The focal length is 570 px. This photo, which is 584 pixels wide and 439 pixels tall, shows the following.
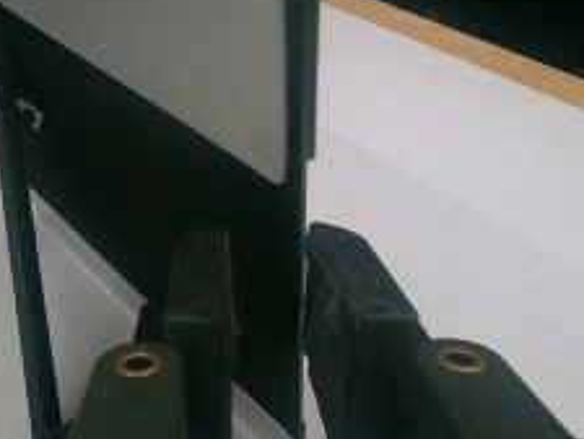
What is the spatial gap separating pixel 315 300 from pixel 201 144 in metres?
0.031

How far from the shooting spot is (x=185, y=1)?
0.077 meters

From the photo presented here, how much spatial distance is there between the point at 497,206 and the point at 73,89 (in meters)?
0.231

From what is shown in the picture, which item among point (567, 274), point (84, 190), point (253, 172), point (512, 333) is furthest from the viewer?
point (567, 274)

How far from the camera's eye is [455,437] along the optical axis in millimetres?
60

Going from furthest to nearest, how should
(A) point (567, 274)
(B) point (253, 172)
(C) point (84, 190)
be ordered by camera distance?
(A) point (567, 274) > (C) point (84, 190) > (B) point (253, 172)

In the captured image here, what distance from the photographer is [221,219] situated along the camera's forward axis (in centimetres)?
10.2

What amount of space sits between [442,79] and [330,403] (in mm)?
347

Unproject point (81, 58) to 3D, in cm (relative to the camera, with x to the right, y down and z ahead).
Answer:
(-4.1, -3.2, 10.7)

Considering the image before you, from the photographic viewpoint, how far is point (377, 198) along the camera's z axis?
11.37 inches

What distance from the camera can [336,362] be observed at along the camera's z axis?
8.1 centimetres

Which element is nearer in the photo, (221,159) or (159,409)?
(159,409)

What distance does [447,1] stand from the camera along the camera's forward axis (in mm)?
1846

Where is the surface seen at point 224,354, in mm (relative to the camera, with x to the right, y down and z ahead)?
(-9, 18, 74)

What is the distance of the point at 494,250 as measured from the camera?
0.271 metres

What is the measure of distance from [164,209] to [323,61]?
11.40 inches

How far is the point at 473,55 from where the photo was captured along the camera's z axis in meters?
0.458

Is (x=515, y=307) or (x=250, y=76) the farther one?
(x=515, y=307)

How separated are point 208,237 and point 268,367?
0.054m

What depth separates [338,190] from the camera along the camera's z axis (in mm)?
289

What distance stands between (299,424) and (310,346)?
0.214 feet

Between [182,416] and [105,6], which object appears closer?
[182,416]

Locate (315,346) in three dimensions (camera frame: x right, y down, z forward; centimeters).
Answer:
(0.3, 2.0, 8.9)
